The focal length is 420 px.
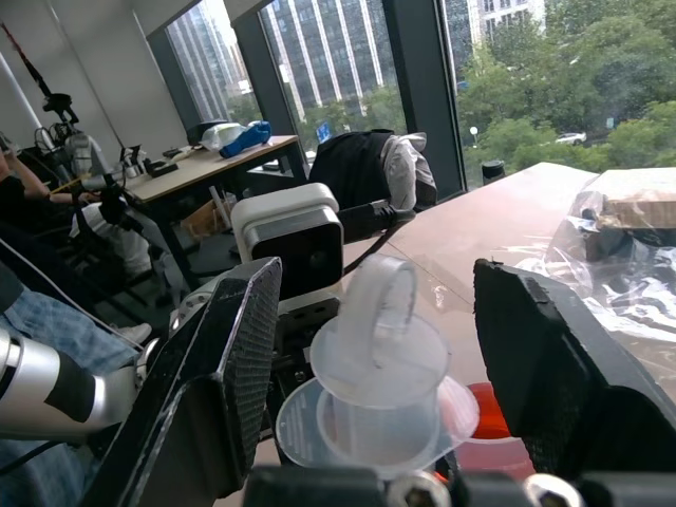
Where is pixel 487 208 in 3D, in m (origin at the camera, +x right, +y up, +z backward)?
(0.266, 0.077, -0.715)

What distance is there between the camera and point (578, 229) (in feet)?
1.48

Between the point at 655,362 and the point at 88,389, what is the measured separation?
0.46 m

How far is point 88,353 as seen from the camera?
0.84m

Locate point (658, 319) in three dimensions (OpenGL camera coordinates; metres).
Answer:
(0.275, -0.055, -0.350)

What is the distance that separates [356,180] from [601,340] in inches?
44.71

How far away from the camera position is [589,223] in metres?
0.45

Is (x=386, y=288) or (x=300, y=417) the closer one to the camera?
(x=386, y=288)

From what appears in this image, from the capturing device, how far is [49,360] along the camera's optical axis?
0.31 meters

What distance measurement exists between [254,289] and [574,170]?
821 mm

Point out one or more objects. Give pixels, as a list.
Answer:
- plunger ring (378, 298)

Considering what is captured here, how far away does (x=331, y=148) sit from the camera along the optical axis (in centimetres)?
128.7

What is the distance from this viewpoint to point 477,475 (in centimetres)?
4.9

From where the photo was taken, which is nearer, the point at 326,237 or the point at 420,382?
the point at 420,382

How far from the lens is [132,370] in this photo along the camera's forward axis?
0.36 m

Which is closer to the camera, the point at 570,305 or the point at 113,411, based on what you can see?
the point at 570,305

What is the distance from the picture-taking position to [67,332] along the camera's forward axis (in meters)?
0.83

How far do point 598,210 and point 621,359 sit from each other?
1.534ft
